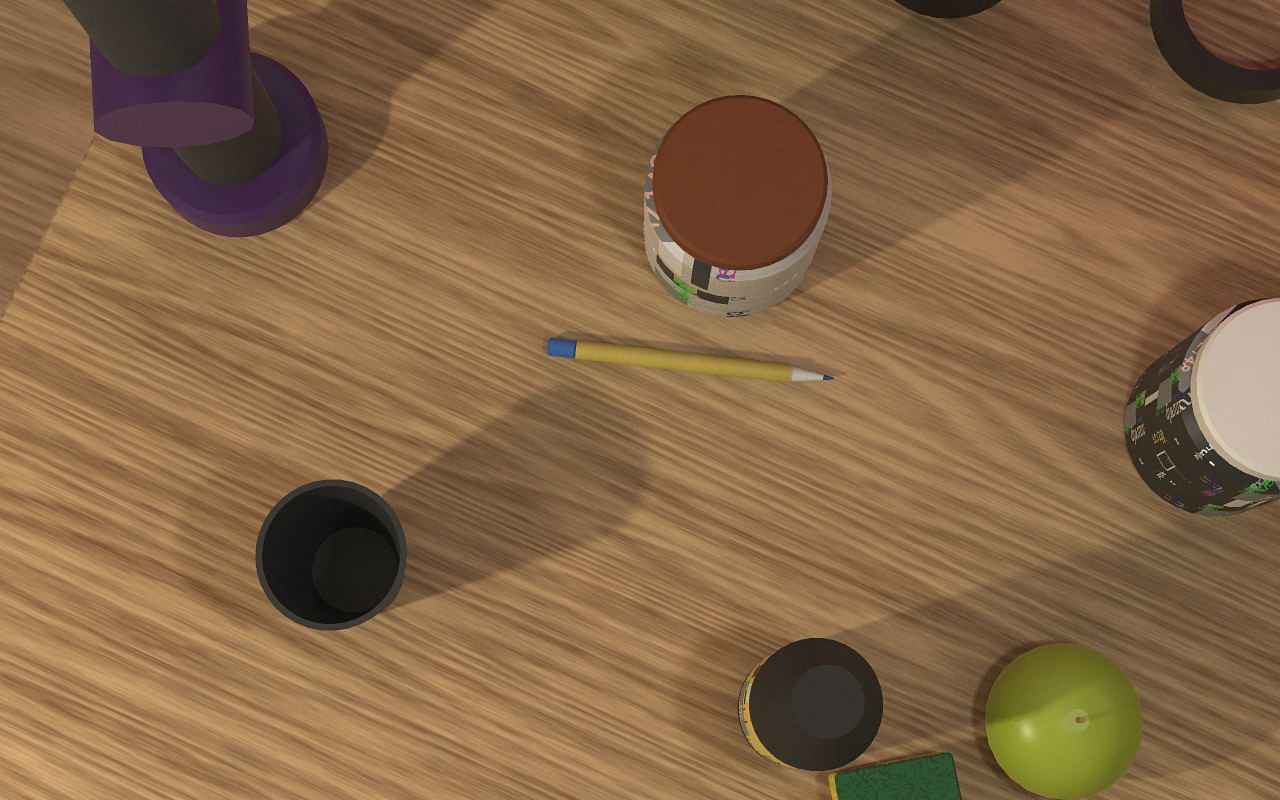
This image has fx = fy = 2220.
- the jar seen at (735, 205) camera depth: 100.1 centimetres
- the bottle seen at (811, 705) depth (from camera): 90.5 centimetres
- camera depth of the pen seen at (680, 361): 109.4 centimetres
- lens-to-cup seen at (331, 555) distance: 108.3 centimetres
- the surface at (873, 771) camera distance: 103.5 centimetres
- the surface at (798, 353) depth: 110.4 centimetres
- the surface at (506, 589) depth value: 108.5 centimetres
